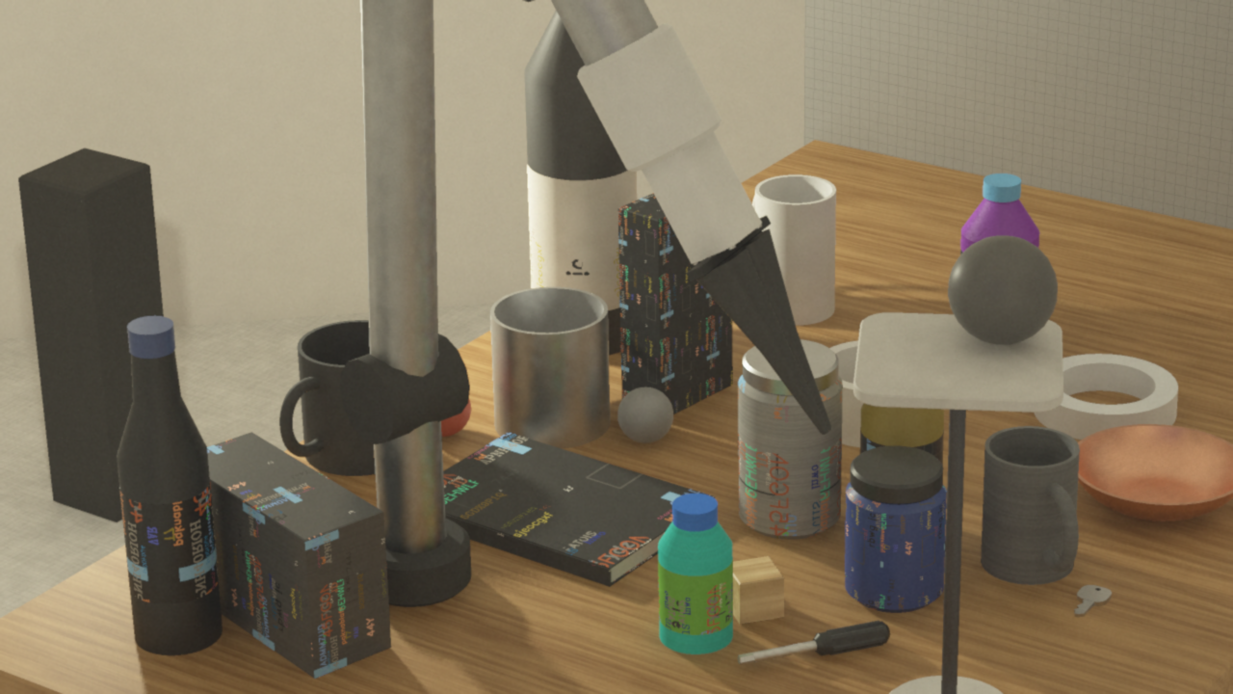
The block at (757, 591) — depth, in m? -> About 2.1m from the camera.
Could you check if the surface at (635, 510) is closer to the camera than 5m? -> Yes
closest to cam between the surface at (30, 149) and the surface at (1012, 95)? -> The surface at (1012, 95) is closer to the camera.
Distance from the block at (757, 591) to the box at (668, 313), in m? -> That's roughly 0.3m.
Find the distance between the box at (668, 313) and the camera. Measure in m. -> Its depth is about 2.3m.
how far between the ball at (1003, 289) and the surface at (30, 149)
Measure in m. -> Straight line: 2.9m.
